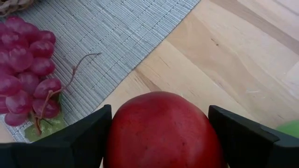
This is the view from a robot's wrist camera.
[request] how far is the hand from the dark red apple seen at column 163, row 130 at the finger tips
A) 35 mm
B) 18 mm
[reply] A
